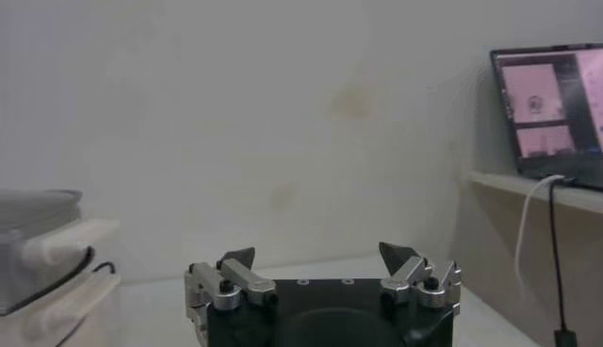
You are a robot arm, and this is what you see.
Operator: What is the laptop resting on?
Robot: The laptop is resting on a shelf on the right.
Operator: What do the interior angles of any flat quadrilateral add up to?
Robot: They add up to 360 degrees.
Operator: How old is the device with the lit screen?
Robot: Can't tell from the photo.
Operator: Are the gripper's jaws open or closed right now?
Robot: They're open.
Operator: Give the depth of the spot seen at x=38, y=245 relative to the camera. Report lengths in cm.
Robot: 26.8 centimeters
